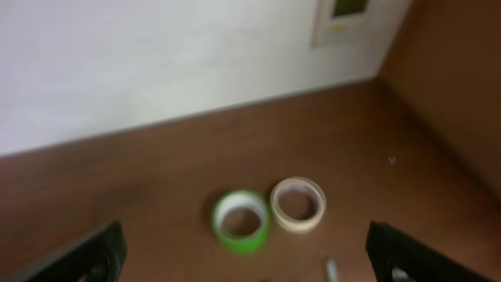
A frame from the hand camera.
Operator: Operator question: is the beige roll at pixel (297, 204) to the gripper's left in this view? (Y/N)
Robot: N
Operator: Can you tell me the distance from the gripper's fingers to the glossy green tape roll at pixel (240, 222)? Round it.
Robot: 38 centimetres
